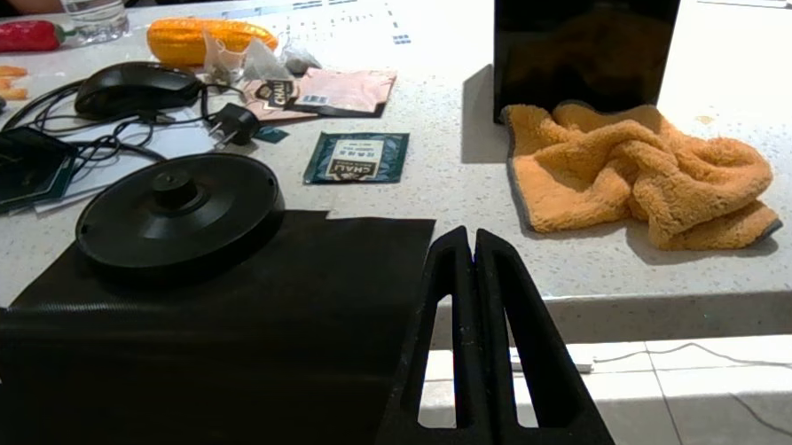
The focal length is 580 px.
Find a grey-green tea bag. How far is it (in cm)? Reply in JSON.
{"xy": [360, 158], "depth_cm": 44.7}
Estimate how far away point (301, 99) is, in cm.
52.5
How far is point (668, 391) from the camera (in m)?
1.30
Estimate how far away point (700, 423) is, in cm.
123.7
